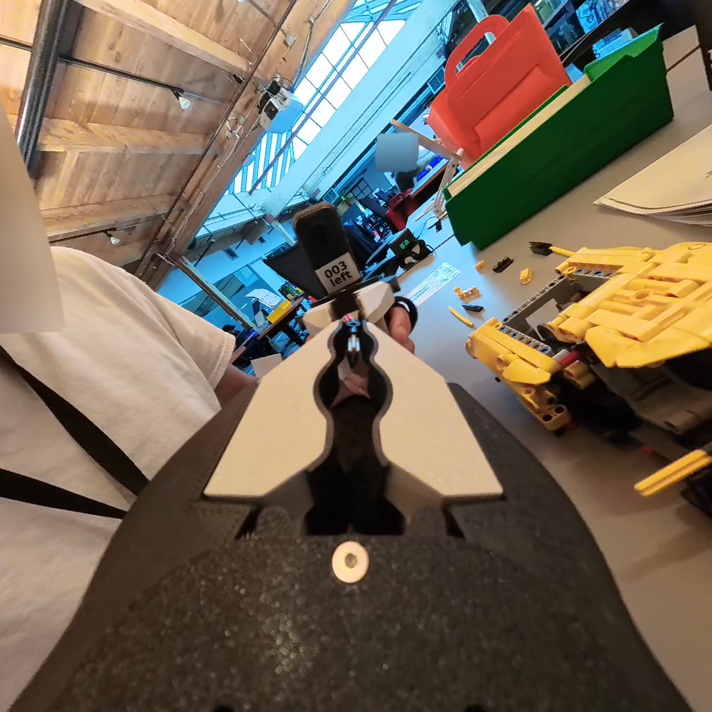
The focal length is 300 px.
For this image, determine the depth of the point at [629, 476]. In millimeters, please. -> Looks like 144 mm.
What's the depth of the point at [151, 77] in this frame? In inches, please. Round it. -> Roughly 128 in from the viewpoint.
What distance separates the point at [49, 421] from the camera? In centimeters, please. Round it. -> I'd estimate 23 cm.
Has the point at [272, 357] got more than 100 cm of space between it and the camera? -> Yes.
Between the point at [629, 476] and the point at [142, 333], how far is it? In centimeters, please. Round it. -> They're about 42 cm apart.
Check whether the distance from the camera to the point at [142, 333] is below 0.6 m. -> Yes.
